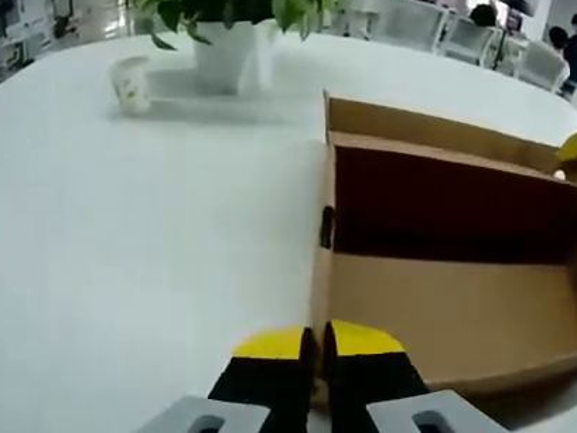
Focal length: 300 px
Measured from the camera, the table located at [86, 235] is 0.25 meters away.
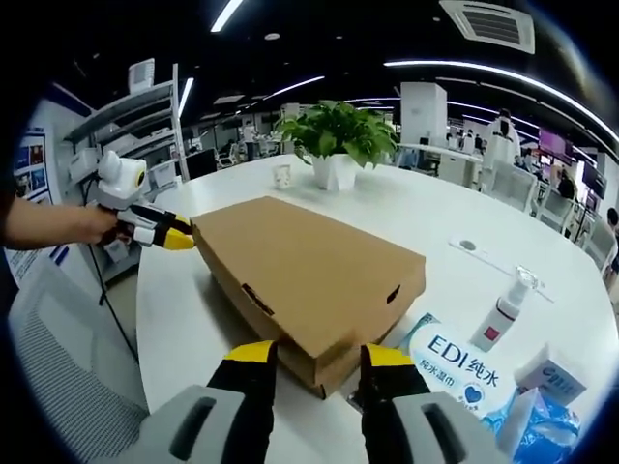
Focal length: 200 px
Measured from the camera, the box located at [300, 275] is 0.15 meters away.
